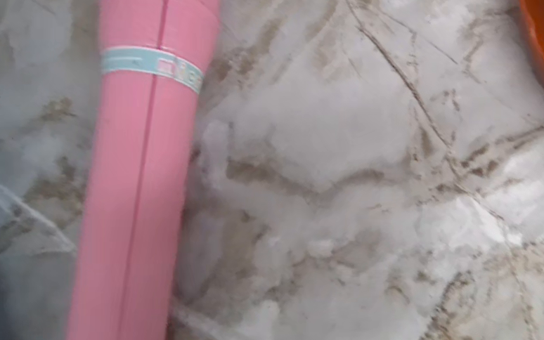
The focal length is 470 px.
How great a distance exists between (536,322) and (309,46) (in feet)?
0.523

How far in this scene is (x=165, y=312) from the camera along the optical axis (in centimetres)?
19.5

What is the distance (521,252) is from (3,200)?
224mm

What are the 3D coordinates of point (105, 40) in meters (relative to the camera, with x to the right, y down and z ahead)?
(-0.060, -0.047, 0.204)

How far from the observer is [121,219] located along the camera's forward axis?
0.188 meters

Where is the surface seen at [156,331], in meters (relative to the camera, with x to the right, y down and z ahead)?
(-0.038, 0.055, 0.190)

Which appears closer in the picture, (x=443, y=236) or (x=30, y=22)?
(x=443, y=236)

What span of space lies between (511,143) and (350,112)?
0.259 feet

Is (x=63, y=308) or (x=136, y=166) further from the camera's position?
(x=63, y=308)

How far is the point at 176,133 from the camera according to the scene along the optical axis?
0.199 meters

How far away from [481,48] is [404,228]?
9.5cm

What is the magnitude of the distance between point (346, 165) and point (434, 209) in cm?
4.4

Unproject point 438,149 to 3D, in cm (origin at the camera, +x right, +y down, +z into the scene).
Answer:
(7.9, -0.9, 21.0)

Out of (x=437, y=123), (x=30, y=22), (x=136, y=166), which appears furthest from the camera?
(x=30, y=22)

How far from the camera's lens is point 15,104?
243 millimetres

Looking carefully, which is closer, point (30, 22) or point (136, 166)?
point (136, 166)

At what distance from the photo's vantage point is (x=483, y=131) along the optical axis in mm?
209

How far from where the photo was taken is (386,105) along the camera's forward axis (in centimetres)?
21.9

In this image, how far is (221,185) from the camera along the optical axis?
8.70 inches

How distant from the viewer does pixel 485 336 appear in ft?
0.619

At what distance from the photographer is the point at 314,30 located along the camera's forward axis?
0.233 m

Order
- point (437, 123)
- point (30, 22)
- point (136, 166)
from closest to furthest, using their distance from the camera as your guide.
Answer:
point (136, 166)
point (437, 123)
point (30, 22)

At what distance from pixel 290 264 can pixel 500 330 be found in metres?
0.095
